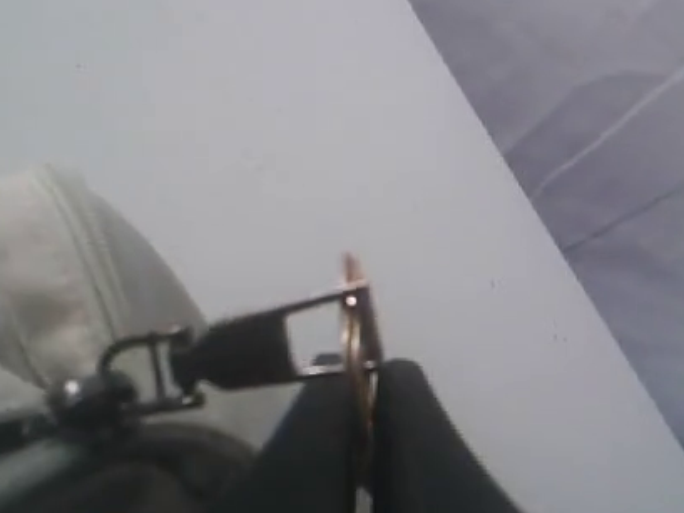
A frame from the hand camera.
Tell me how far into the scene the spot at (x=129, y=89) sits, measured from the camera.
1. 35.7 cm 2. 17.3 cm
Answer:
1
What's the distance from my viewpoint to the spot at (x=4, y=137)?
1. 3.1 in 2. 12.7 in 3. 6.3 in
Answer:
2
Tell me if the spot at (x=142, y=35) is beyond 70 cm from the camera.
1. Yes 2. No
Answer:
2
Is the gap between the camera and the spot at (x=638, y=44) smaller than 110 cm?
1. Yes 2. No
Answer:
1
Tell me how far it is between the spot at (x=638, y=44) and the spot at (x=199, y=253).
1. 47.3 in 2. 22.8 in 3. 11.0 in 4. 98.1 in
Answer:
3
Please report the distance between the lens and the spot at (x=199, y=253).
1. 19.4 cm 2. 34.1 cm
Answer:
2
